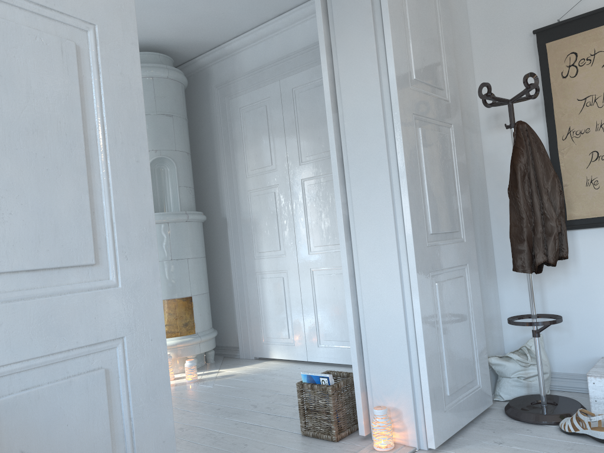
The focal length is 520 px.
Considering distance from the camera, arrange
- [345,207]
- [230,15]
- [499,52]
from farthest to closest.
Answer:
1. [230,15]
2. [499,52]
3. [345,207]

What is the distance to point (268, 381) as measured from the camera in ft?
12.5

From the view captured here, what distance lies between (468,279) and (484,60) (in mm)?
1401

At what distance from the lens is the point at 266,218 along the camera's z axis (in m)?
4.46

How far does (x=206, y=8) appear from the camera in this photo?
3.96m

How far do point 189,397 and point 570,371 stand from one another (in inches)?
93.6

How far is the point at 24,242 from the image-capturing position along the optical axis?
101cm

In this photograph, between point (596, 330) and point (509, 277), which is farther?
point (509, 277)

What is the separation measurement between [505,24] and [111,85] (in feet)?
8.61

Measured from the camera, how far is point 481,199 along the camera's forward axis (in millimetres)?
3095

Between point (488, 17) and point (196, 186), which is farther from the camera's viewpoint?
point (196, 186)

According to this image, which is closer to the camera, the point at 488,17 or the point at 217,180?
the point at 488,17

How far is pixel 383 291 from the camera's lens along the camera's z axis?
2.37 metres

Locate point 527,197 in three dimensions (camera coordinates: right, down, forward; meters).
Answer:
(1.09, -0.19, 2.53)

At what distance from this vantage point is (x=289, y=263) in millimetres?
4317

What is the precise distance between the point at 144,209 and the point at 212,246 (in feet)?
12.4

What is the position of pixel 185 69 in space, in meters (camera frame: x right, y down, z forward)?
(-1.12, -1.60, 5.04)

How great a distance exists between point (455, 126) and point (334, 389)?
1463 millimetres

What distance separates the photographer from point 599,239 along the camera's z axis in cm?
280

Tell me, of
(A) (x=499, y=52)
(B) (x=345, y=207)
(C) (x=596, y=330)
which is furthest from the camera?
(A) (x=499, y=52)

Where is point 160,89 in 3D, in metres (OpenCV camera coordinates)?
(-1.20, -1.24, 4.42)

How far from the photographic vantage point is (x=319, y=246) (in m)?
4.11

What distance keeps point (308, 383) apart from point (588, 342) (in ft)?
5.14
